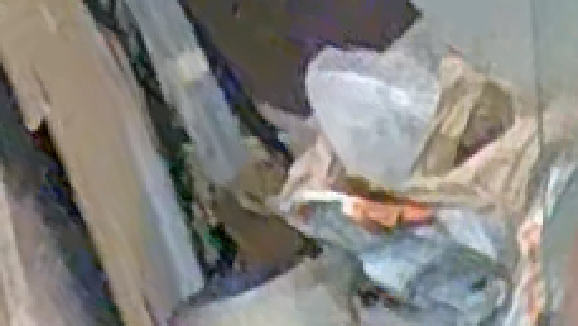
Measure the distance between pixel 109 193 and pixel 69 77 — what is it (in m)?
0.134

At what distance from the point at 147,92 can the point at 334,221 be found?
0.570 metres

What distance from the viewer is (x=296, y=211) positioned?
1083mm

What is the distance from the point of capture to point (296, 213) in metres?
1.085

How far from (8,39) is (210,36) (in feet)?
0.910

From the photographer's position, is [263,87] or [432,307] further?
[263,87]

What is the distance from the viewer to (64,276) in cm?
113.8

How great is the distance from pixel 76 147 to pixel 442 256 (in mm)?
512

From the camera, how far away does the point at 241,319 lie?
4.086 feet

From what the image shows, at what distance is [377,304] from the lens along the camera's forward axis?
1.171 meters

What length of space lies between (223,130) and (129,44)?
5.64 inches

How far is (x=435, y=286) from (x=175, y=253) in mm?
464

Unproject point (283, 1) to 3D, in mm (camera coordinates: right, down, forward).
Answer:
(-6, -190, 1693)

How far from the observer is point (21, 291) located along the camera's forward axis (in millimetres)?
1080

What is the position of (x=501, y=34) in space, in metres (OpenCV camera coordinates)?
(0.252, -0.153, 1.696)

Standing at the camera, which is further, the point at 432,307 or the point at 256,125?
the point at 256,125

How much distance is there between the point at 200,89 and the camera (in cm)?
162.4

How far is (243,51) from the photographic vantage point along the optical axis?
1664 millimetres

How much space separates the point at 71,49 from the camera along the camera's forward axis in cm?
151.5

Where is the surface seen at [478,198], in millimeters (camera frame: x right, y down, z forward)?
(140, 26, 1056)
